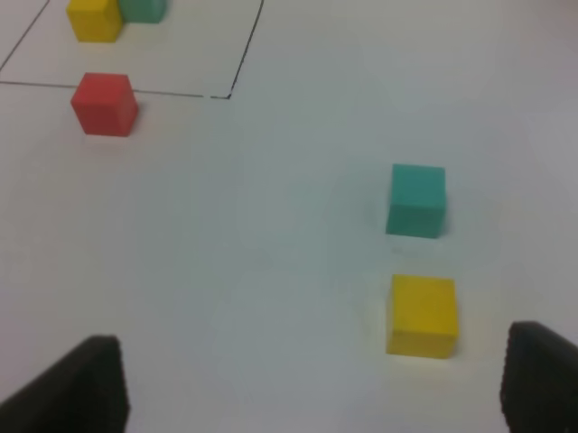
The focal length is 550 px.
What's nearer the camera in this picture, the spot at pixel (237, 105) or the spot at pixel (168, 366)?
The spot at pixel (168, 366).
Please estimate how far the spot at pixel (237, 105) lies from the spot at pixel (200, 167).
8.6 centimeters.
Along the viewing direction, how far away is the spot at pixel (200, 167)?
48.0 centimeters.
